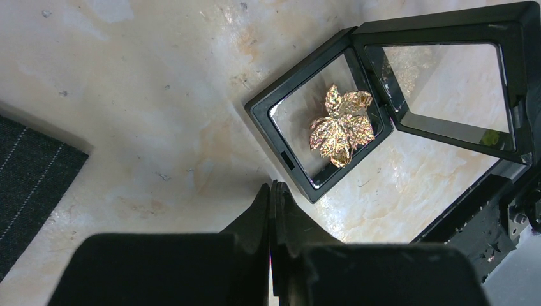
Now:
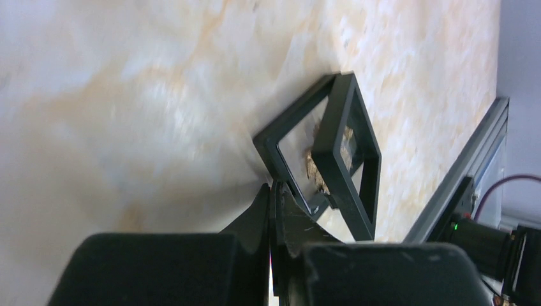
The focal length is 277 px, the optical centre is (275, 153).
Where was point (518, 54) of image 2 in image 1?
out of view
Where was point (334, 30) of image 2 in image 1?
out of view
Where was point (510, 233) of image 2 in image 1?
out of view
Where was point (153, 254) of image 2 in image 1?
on the gripper
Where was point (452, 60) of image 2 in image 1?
out of view
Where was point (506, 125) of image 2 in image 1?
out of view
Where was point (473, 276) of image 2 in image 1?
on the gripper
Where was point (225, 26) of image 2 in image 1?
out of view
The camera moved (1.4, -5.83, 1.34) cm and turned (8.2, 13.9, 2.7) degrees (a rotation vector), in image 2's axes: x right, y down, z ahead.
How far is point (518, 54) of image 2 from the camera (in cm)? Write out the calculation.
Match in image 1: out of view, so can't triangulate
Depth by eye ~ 45.9 cm
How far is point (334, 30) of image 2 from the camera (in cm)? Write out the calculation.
Match in image 1: out of view, so can't triangulate
Depth by eye ~ 16.9 cm
